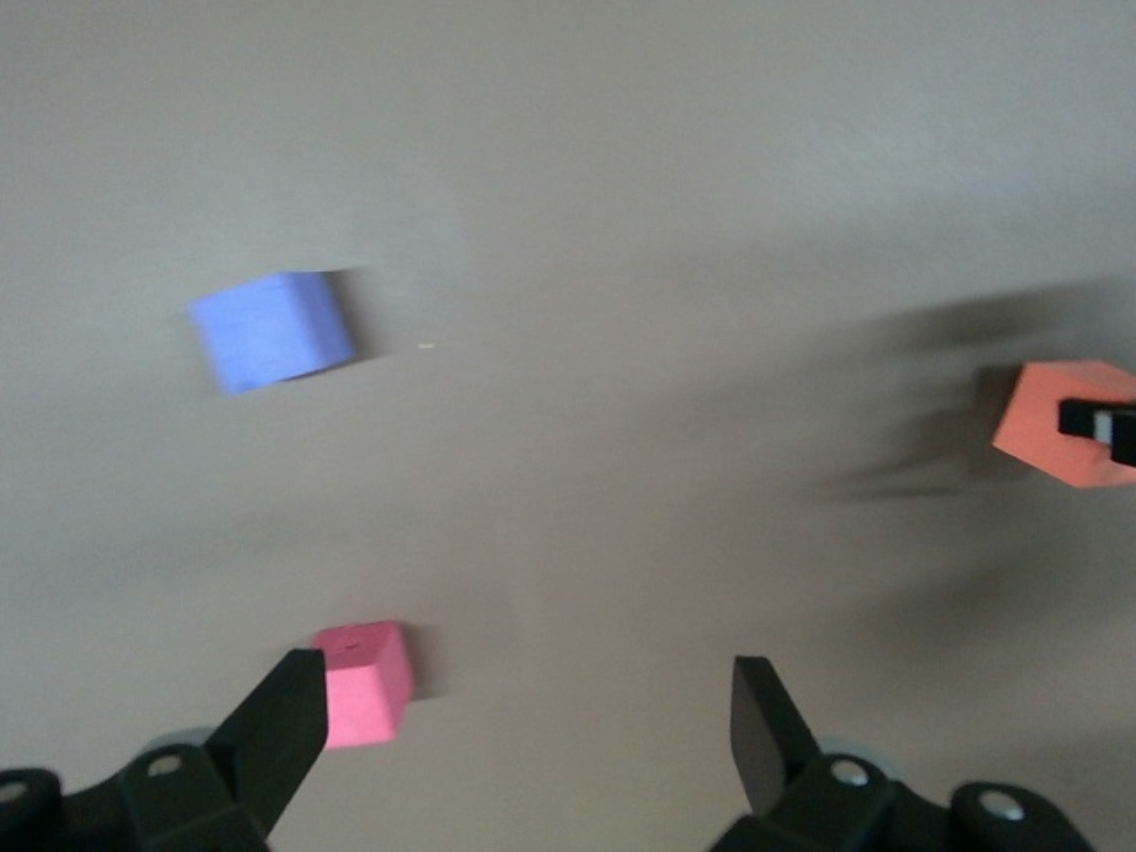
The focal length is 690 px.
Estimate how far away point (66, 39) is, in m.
0.42
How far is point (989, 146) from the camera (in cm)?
42.9
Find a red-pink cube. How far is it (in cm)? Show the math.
Location: (364, 682)
Endpoints: (360, 625), (374, 743)
Size in the image = sqrt((374 - 360)^2 + (743 - 625)^2) = 119 px
True size ≈ 8.2 cm
Depth = focal length * true size / size in the image = 690 * 8.2 / 119 = 47.5 cm
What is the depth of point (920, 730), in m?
0.53
